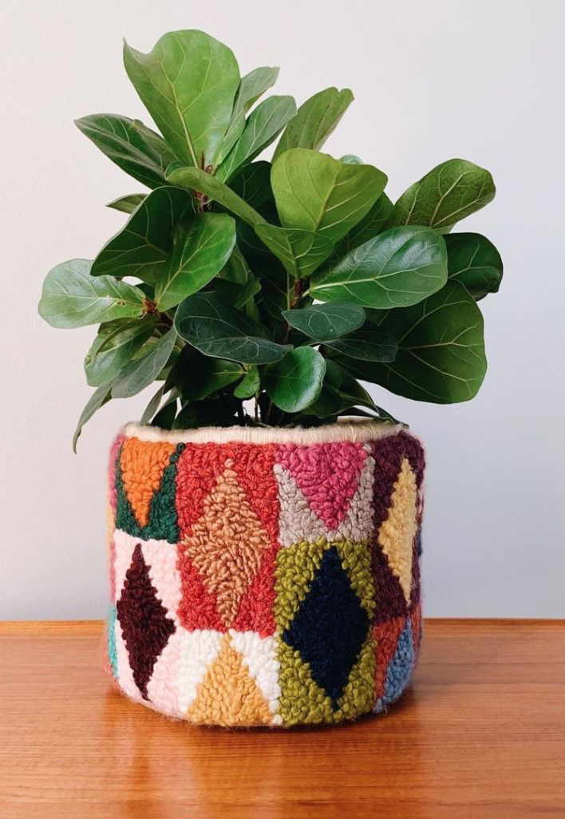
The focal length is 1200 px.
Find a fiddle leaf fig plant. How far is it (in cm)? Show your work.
Pixel: (269, 259)
Edge pixels: (79, 125), (481, 342)
Span in pixels = √((481 − 79)² + (342 − 125)²) = 457 px
True span ≈ 30.2 cm
Depth = focal length × true span / span in pixels = 1200 × 30.2 / 457 = 79.3 cm
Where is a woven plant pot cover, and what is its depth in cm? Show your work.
Pixel: (265, 571)
Edge pixels: (113, 601), (417, 540)
Span in pixels = √((417 − 113)² + (601 − 540)²) = 310 px
True span ≈ 19.8 cm
Depth = focal length × true span / span in pixels = 1200 × 19.8 / 310 = 76.6 cm
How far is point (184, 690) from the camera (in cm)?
77.4
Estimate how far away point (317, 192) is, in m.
0.740
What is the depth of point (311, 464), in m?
0.760
